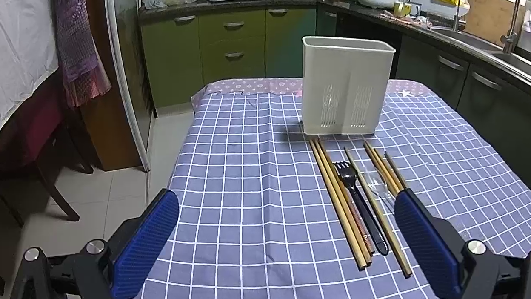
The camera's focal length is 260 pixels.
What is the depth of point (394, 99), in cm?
59.0
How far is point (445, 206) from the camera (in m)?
0.307
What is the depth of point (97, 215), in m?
1.029
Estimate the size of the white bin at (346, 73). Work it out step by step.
Actual size ~ 16.5 cm
Edge pixels: (347, 133), (349, 38)
Size in the image = sqrt((349 - 347)**2 + (133 - 38)**2) = 95 px
